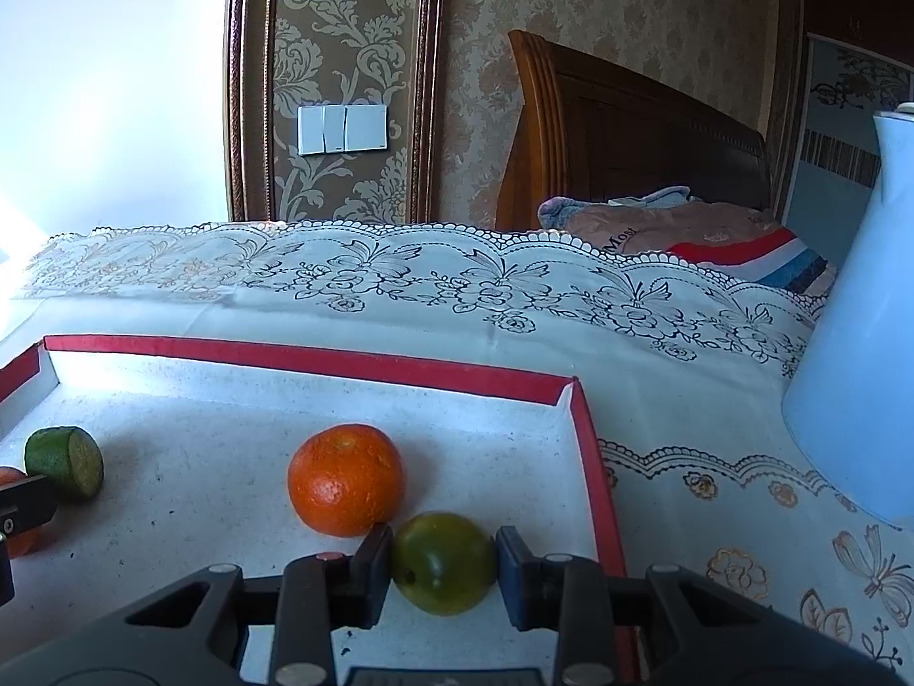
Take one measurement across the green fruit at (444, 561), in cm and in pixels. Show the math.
Physical span ≈ 3.0 cm
Edge pixels: (444, 512), (444, 616)
Span in pixels = 616 − 512 = 104 px
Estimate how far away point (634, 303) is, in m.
0.406
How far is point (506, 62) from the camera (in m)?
0.935
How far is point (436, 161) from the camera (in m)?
0.979
